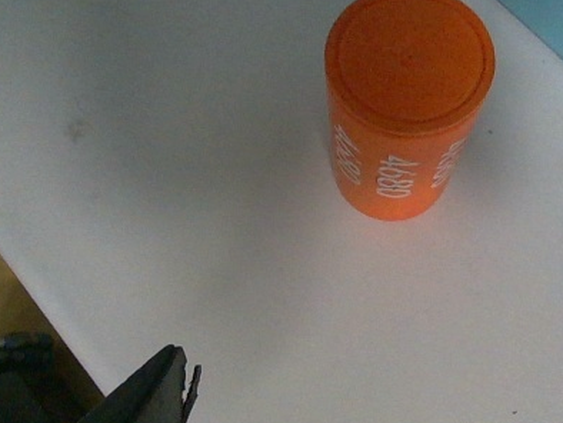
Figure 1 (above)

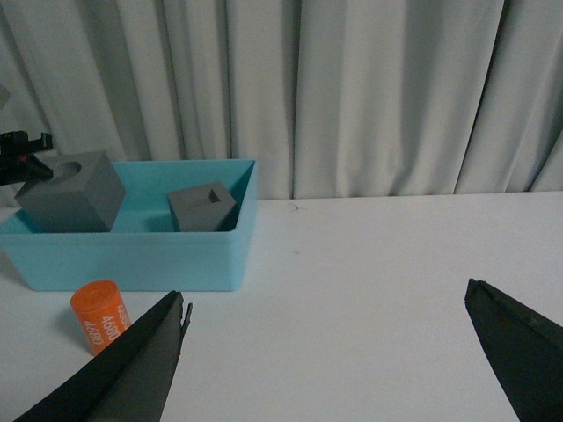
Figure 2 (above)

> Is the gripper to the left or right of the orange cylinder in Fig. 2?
right
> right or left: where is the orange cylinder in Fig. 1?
right
